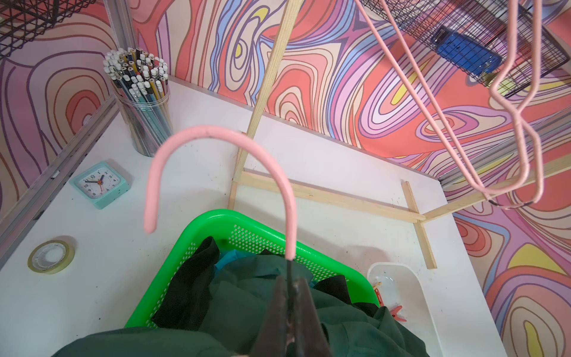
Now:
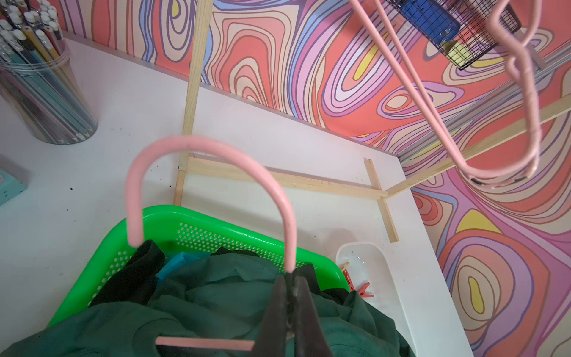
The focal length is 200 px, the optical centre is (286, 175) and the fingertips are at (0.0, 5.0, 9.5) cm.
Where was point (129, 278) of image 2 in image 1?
[196, 264]
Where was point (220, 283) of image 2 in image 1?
[265, 278]
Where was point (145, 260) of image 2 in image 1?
[208, 252]
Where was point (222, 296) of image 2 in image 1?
[266, 288]
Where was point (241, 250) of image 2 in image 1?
[281, 254]
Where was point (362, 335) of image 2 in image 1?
[391, 345]
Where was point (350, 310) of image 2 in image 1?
[379, 323]
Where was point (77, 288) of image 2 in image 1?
[164, 267]
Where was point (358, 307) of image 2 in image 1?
[387, 322]
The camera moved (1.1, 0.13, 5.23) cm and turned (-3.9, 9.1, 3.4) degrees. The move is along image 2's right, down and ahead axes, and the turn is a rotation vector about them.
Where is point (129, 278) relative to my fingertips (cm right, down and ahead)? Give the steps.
In image 1: (196, 264)
Lens distortion: small
With the camera's turn undone = (196, 264) rotated by (3.9, -9.1, -3.4) degrees = (164, 261)
Shift in x = 164 - 129 = 35 px
Pixels from centre = 164 - 286 = -122 px
Depth = (focal length * move right - pixels from centre * move ahead) / shift = (200 * 1.1 - (-122) * 5.23) / 35 = (220 - (-638.06)) / 35 = 858.06 / 35 = 24.5 cm
Right of the camera ≈ -19.3 cm
Down from the camera ≈ 11.9 cm
Offset = (right, down, depth) - fingertips = (-19.3, 11.9, 24.5) - (0.0, 5.0, 9.5) = (-19.3, 6.9, 15.0) cm
Is that point where the fingertips would close? no
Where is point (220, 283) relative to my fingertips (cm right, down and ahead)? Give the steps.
In image 1: (265, 278)
Lens distortion: small
With the camera's turn undone = (265, 278) rotated by (3.9, -9.1, -3.4) degrees = (239, 266)
Shift in x = 239 - 220 = 19 px
Pixels from centre = 239 - 286 = -47 px
Depth = (focal length * move right - pixels from centre * move ahead) / shift = (200 * 1.1 - (-47) * 5.23) / 19 = (220 - (-245.81)) / 19 = 465.81 / 19 = 24.5 cm
Right of the camera ≈ -8.1 cm
Down from the camera ≈ 12.4 cm
Offset = (right, down, depth) - fingertips = (-8.1, 12.4, 24.5) - (0.0, 5.0, 9.5) = (-8.1, 7.4, 15.0) cm
Is that point where the fingertips would close? no
